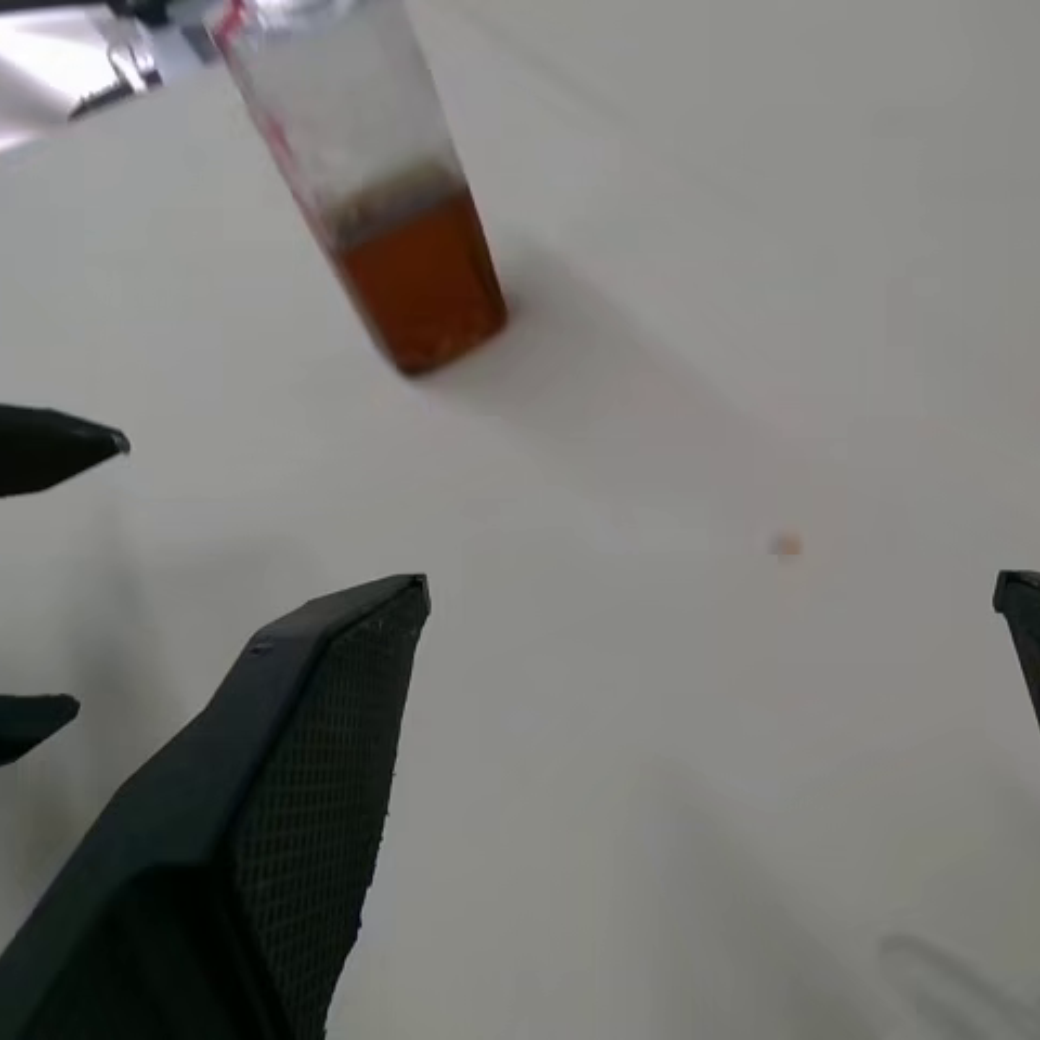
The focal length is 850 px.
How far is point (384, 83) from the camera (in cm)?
26.3
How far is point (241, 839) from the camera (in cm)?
5.7
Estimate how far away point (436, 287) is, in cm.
31.6
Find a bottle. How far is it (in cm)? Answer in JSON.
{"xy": [369, 196], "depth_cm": 28.2}
